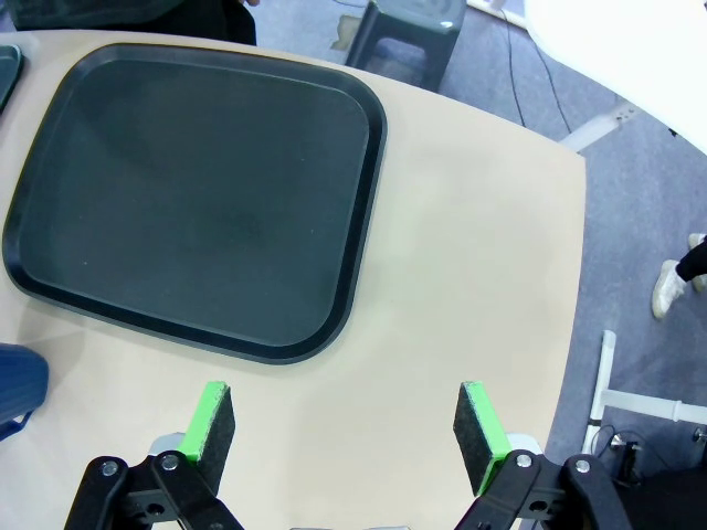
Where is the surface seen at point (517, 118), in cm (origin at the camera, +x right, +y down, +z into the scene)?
(63.5, -60.3, 138.6)

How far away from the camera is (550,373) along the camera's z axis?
355mm

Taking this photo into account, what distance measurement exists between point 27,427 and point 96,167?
26.6cm

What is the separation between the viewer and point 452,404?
0.338 meters

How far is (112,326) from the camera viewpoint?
30.2 centimetres

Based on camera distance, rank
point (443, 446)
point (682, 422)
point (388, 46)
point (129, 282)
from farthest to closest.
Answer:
point (682, 422)
point (388, 46)
point (443, 446)
point (129, 282)

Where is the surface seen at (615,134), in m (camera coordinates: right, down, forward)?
(1.192, -0.636, 1.467)

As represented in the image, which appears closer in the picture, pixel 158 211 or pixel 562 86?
pixel 158 211

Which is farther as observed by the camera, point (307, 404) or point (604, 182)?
point (604, 182)

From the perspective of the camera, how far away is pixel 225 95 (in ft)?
1.106

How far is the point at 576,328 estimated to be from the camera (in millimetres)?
1319

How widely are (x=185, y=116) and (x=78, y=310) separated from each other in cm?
20.0

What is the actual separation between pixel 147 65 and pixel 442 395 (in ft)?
1.412

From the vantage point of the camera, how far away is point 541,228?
372 millimetres

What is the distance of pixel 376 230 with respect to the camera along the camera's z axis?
34.6 cm

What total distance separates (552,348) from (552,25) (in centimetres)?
41.5

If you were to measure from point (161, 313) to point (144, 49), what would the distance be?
0.271 metres

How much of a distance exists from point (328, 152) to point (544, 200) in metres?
0.224

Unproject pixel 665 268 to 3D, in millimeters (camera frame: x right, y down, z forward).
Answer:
(1366, -22, 1374)

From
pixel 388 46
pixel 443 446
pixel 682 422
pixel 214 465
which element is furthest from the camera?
pixel 682 422

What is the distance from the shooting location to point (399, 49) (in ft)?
3.347

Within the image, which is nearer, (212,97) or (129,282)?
(129,282)

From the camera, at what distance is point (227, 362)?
0.314 metres
